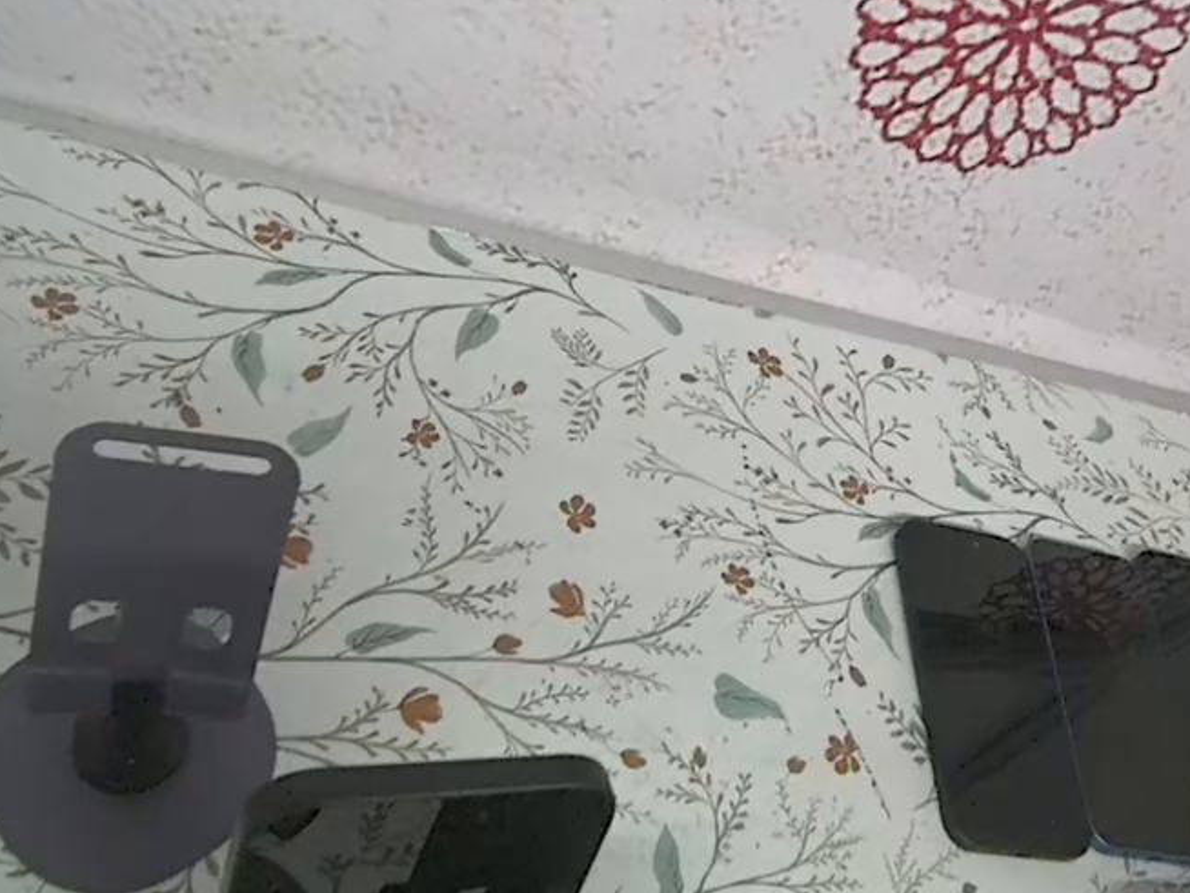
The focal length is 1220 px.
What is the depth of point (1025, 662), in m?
0.541
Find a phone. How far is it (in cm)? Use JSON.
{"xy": [972, 582], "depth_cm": 55.8}
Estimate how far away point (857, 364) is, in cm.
61.9
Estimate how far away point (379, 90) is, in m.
0.551
